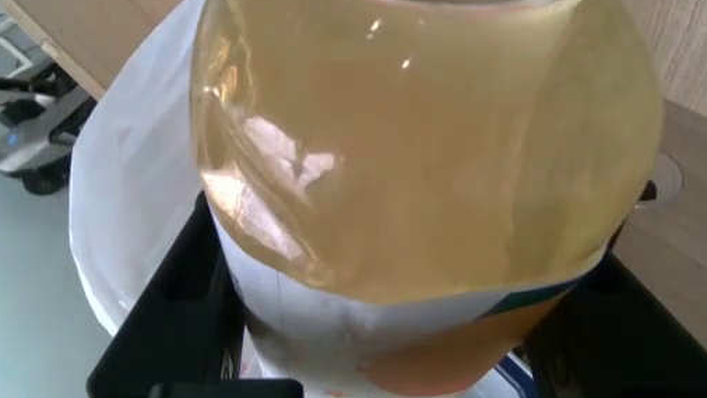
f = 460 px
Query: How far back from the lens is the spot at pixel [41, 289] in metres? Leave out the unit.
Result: 1.49
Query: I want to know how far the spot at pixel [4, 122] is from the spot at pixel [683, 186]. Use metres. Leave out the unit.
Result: 2.11
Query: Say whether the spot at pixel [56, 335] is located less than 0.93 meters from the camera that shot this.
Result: No.
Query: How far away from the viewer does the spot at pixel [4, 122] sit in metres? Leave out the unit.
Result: 1.69
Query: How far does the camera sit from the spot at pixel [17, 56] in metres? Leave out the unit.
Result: 2.12
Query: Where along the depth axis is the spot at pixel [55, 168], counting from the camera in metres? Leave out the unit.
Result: 1.62
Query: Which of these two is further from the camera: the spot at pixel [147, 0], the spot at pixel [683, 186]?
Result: spot at pixel [147, 0]
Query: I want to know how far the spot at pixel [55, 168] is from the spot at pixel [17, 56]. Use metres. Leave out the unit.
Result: 0.95
